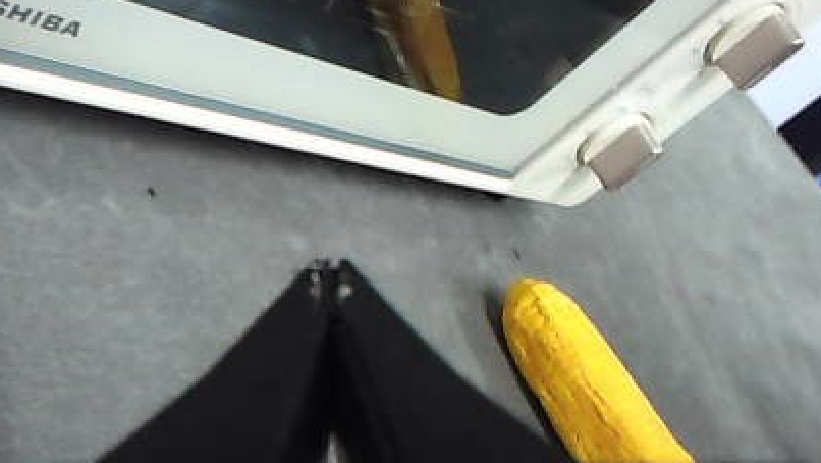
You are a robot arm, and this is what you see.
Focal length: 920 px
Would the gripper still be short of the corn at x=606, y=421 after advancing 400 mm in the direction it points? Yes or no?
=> no
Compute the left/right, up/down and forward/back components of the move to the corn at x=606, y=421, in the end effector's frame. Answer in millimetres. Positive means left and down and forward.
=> [-106, 170, 189]
